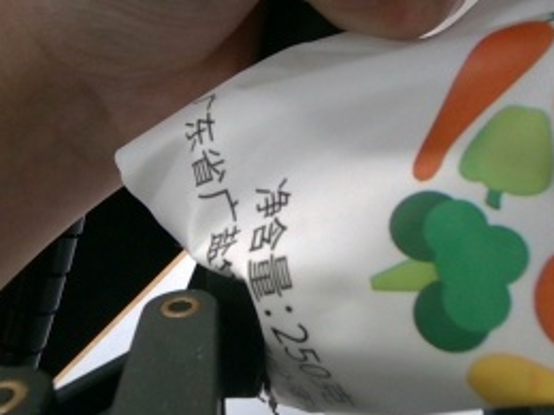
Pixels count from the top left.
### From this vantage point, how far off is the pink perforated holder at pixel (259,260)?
no pink perforated holder visible

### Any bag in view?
yes

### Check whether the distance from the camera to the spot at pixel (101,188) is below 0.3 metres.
yes

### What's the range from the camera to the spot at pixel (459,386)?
0.064 metres

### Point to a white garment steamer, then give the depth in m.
no white garment steamer in this image

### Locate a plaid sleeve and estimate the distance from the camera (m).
not found

